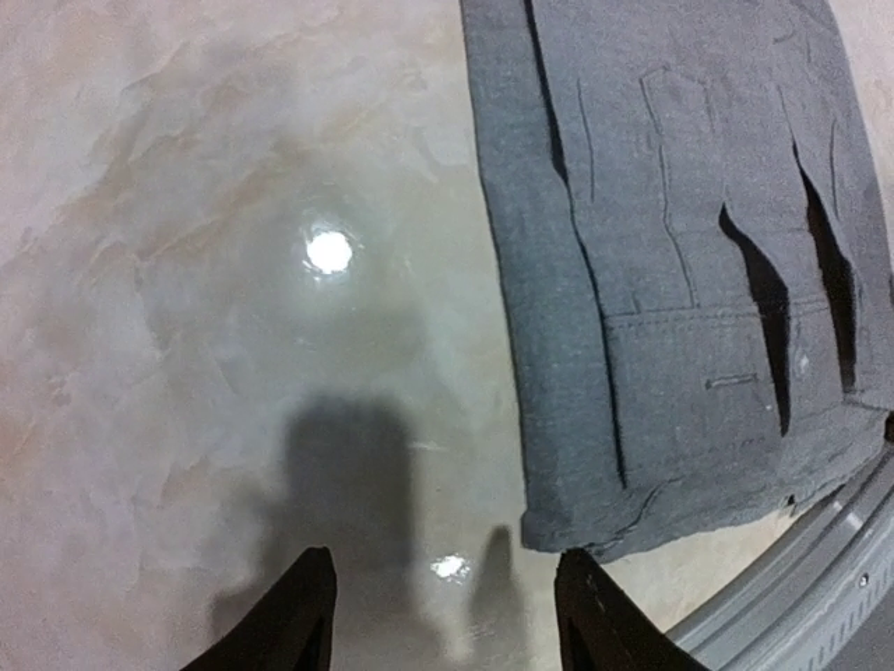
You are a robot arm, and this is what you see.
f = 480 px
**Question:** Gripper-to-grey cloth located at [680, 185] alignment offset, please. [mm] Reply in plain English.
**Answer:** 81 millimetres to the right and 70 millimetres up, then it's aligned.

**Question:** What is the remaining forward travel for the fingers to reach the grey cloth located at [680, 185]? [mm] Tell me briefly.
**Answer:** The grey cloth located at [680, 185]: 91 millimetres.

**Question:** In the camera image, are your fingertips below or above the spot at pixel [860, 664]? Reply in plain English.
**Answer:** The fingertips appear above the spot at pixel [860, 664] in the camera image.

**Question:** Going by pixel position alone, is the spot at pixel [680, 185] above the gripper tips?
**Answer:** Yes.

